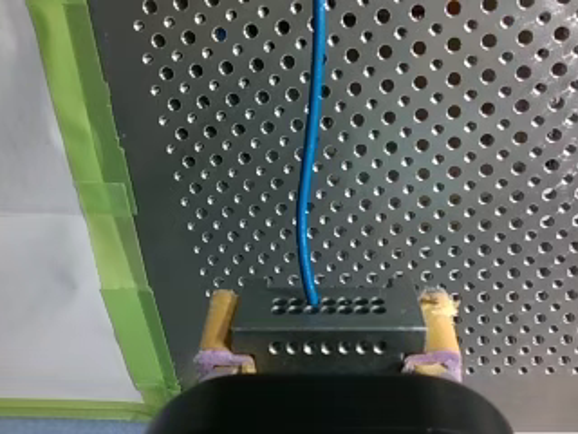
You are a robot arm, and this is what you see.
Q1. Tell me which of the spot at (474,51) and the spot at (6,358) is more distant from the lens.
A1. The spot at (6,358), by depth.

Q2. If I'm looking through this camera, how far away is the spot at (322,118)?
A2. It's about 341 mm away.

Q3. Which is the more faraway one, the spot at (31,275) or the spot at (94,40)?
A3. The spot at (31,275), I'd say.

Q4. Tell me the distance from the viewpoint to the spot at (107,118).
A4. 368 mm, roughly.

